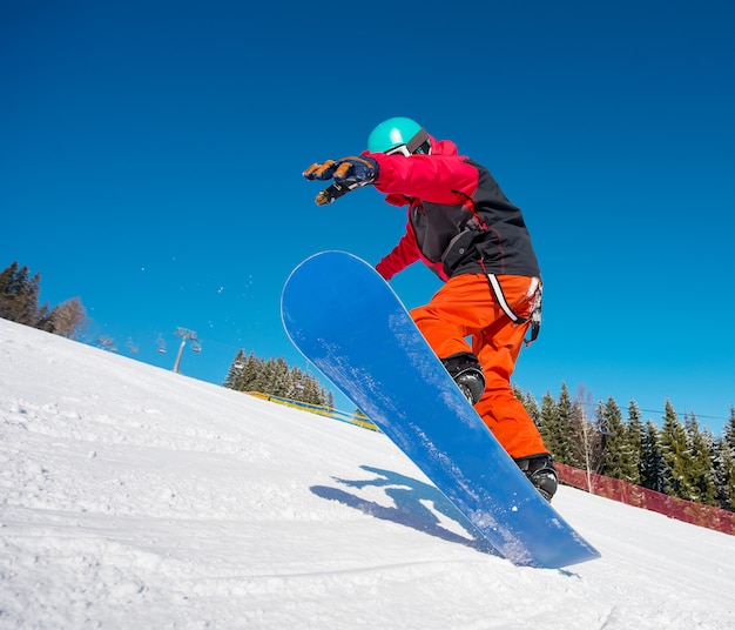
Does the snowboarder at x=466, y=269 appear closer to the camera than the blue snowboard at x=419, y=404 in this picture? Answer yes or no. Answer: no
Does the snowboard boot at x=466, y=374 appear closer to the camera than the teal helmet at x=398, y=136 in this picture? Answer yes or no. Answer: yes
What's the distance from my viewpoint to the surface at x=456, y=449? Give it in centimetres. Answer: 178.6
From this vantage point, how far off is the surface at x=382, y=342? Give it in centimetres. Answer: 183.1
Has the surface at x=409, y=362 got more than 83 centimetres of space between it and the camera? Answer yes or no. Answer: yes
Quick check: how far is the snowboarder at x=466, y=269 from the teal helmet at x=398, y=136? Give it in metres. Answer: 0.673
